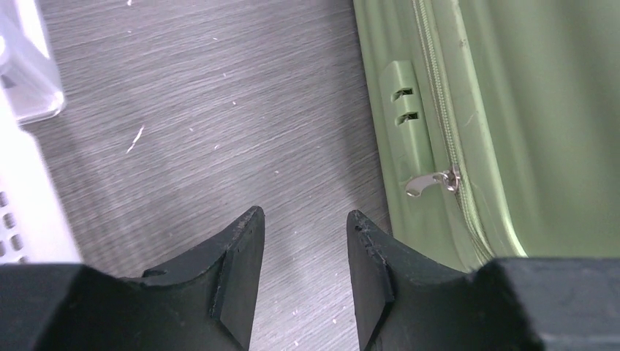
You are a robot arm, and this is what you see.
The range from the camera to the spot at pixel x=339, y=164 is 28.5 centimeters.
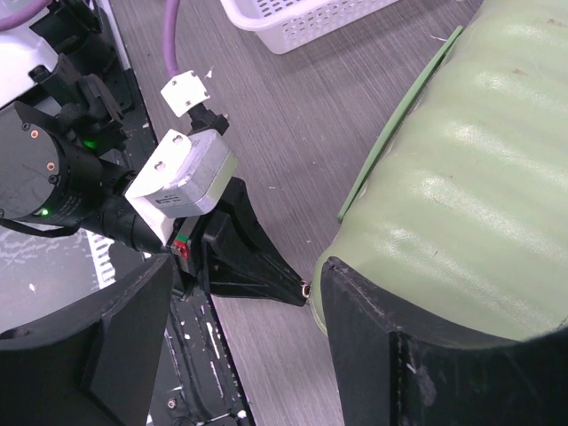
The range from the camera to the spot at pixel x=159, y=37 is 55.0 centimeters.
